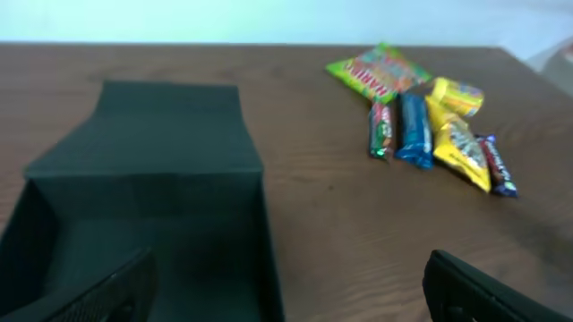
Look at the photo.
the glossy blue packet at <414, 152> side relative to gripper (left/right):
right
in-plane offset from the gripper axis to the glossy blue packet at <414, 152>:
right: 0.189 meters / down: 0.107 meters
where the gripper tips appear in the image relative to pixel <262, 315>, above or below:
above
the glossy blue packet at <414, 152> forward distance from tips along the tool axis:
0.326 meters
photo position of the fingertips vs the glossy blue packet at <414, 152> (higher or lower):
lower
